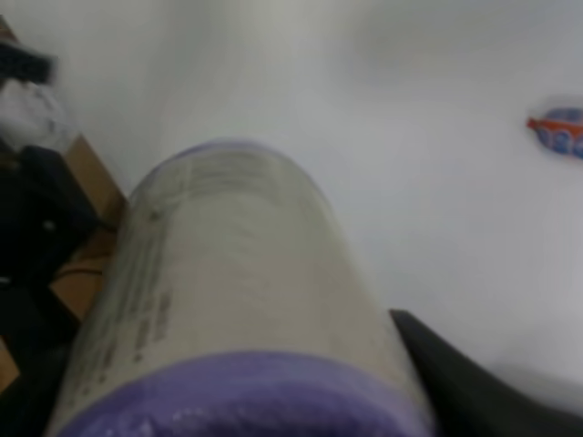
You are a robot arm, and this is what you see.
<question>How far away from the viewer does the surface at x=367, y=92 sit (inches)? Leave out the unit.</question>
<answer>16.3</answer>
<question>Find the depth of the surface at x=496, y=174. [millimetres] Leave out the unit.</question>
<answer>366</answer>
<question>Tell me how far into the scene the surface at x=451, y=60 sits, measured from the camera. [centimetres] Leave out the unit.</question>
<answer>38.4</answer>
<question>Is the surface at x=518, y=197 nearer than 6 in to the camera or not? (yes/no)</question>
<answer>no</answer>
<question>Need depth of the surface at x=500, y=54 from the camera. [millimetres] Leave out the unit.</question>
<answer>368</answer>
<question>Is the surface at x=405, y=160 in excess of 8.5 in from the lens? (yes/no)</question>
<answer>yes</answer>
